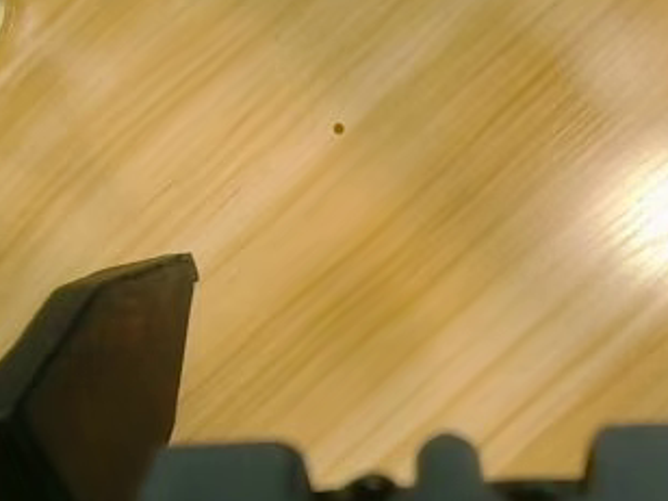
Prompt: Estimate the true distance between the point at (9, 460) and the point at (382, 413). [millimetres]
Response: 169 millimetres

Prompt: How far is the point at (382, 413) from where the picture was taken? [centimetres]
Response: 23.4 centimetres

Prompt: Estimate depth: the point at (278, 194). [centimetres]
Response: 23.5 centimetres

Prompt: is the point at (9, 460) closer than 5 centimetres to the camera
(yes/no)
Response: no

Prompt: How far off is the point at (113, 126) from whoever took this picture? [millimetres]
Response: 239 millimetres

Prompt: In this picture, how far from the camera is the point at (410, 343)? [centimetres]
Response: 23.2 centimetres

